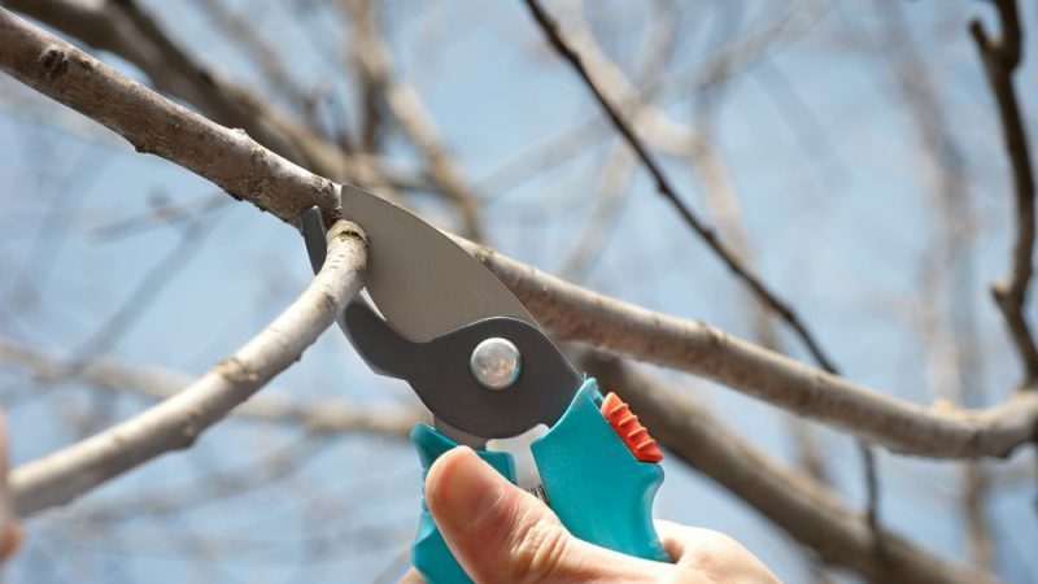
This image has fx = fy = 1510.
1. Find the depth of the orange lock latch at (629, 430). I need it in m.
Depth: 0.367 m.
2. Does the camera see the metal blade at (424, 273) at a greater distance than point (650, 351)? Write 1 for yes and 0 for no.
0
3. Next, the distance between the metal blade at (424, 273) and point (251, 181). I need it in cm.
approx 5.2 cm
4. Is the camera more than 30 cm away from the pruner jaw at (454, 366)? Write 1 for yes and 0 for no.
1
